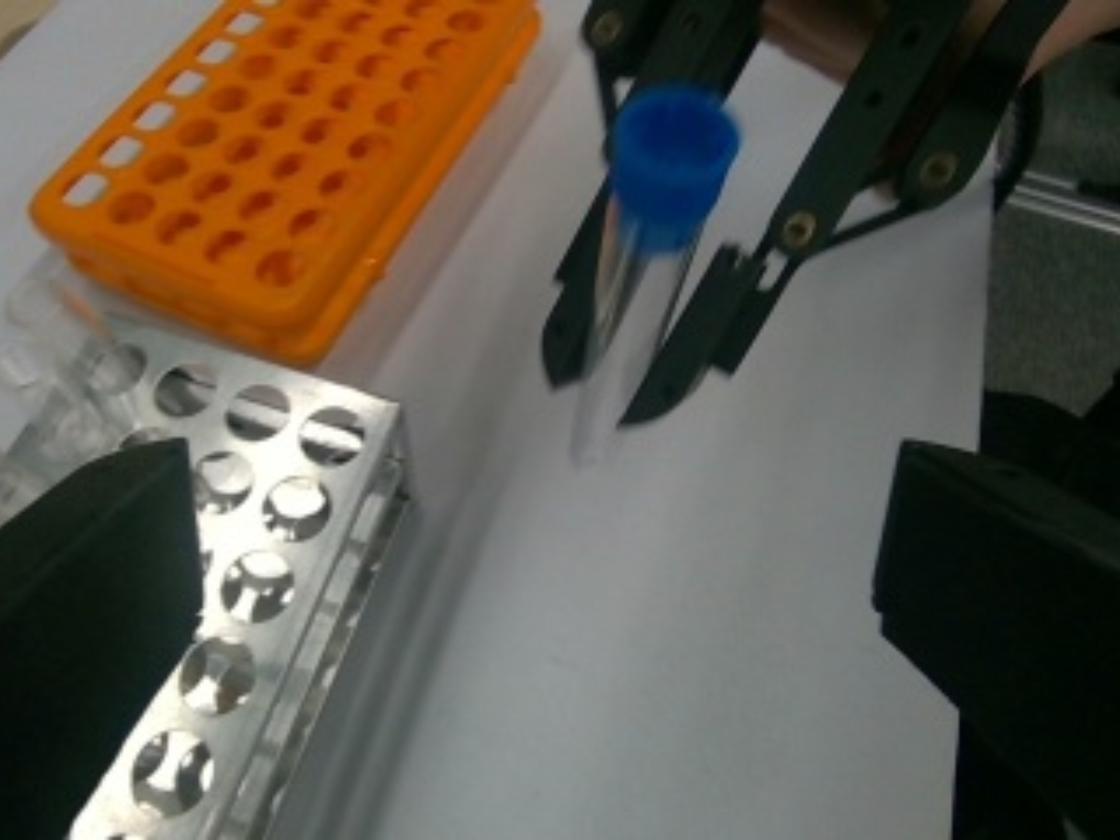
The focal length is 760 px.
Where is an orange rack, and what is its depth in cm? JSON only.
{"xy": [236, 201], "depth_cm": 29.0}
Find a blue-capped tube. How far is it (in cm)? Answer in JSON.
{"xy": [677, 141], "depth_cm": 10.4}
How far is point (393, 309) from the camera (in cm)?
32.6
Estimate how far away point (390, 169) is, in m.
0.300
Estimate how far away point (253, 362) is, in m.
0.227
